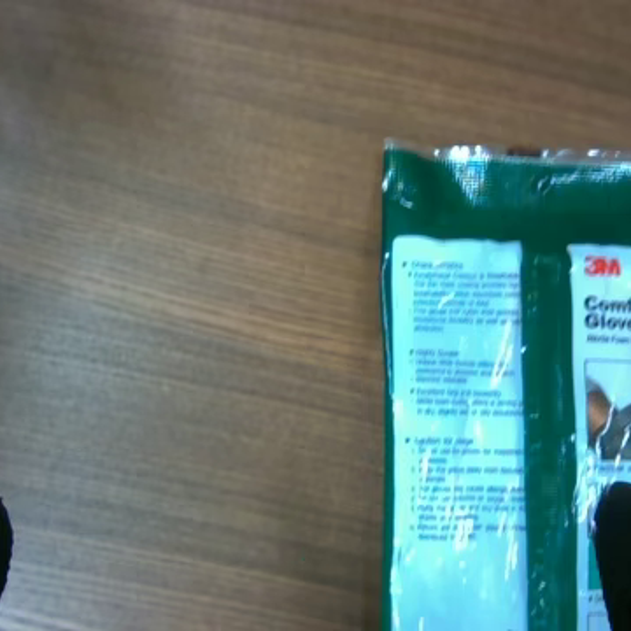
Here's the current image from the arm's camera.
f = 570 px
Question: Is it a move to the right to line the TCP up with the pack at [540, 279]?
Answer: Yep

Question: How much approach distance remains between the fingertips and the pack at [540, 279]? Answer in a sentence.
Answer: The forward distance from the fingertips along the gripper's axis to the pack at [540, 279] is 0.145 meters.

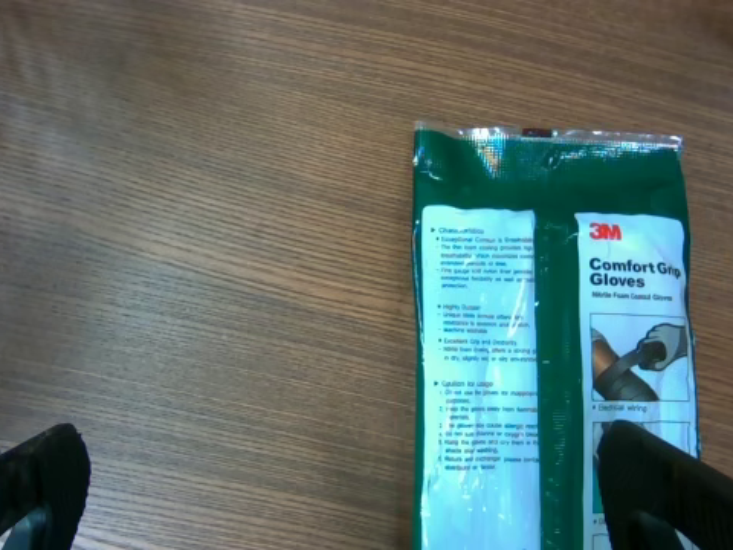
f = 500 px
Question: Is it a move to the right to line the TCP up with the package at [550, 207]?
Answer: Yep

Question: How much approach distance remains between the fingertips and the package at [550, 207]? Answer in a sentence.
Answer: The forward distance from the fingertips along the gripper's axis to the package at [550, 207] is 0.156 meters.

